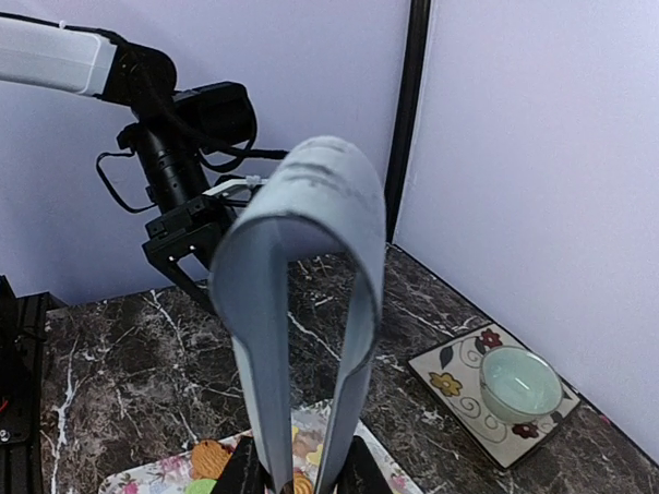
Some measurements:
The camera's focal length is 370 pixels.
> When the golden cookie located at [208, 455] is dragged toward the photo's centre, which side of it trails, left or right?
left
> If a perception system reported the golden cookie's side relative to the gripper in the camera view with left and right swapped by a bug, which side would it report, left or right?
right
